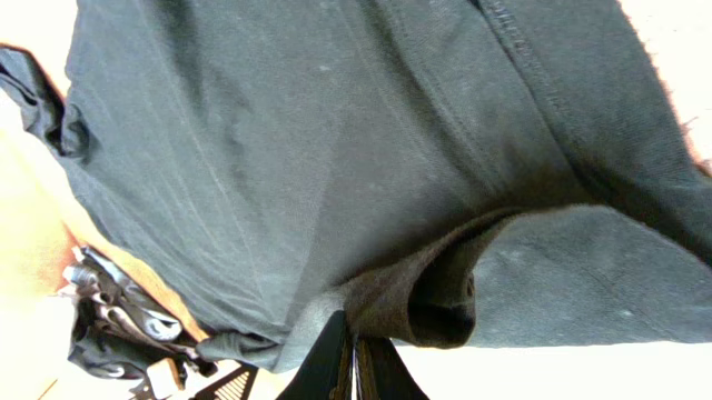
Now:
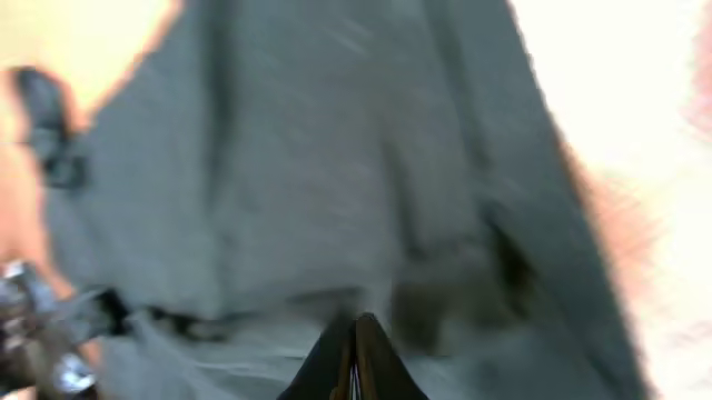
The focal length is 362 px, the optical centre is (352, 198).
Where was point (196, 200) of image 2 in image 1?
[189, 119]
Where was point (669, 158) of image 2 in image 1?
out of view
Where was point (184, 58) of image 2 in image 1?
out of view
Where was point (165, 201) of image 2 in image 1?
[164, 133]
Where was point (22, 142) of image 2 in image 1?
[27, 132]
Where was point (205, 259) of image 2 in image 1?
[220, 176]
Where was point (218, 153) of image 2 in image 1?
[189, 57]
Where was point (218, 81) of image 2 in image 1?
out of view
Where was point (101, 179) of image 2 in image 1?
[104, 137]
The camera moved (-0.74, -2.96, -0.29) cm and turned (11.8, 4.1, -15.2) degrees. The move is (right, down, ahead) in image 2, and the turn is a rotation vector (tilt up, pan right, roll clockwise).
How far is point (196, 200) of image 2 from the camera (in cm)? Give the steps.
Match in image 1: (189, 119)
Lens distortion: small
With the camera's turn undone = (189, 119) rotated by (-11.8, -4.1, 15.2) degrees = (180, 150)
Parallax in y = 150 - 200 = -50 px
Pixels from centre = 150 - 198 = -48 px
Depth = (focal length · move down - pixels from centre · move ahead) / parallax = (362 · (-2.96) - (-48) · (-0.29)) / (-50) = (-1071.52 - 13.92) / (-50) = -1085.44 / (-50) = 21.7 cm
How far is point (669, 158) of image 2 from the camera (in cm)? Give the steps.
Match in image 1: out of view, so can't triangulate
Depth by eye ≈ 8.1 cm
